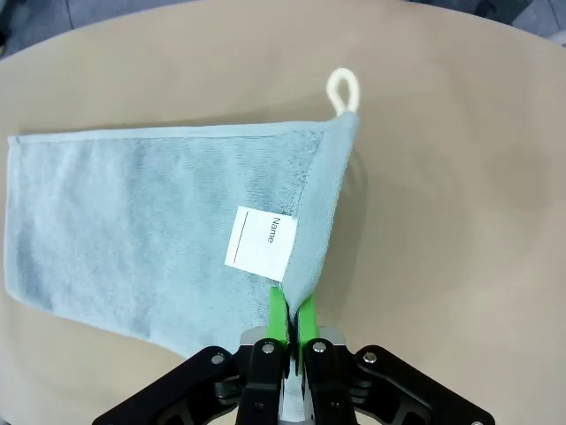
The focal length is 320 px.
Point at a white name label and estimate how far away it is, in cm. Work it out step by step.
Pixel: (262, 238)
Edge pixels: (253, 273), (268, 213)
Size in pixels = √((268 − 253)² + (273 − 213)²) = 62 px
Real size ≈ 2.8 cm
Distance = focal length × real size ÷ size in pixels = 320 × 2.8 ÷ 62 = 14.5 cm
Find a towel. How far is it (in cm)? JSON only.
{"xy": [120, 216], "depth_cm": 21.5}
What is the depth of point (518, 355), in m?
0.235
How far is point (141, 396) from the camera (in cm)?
7.6
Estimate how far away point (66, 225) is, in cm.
23.8
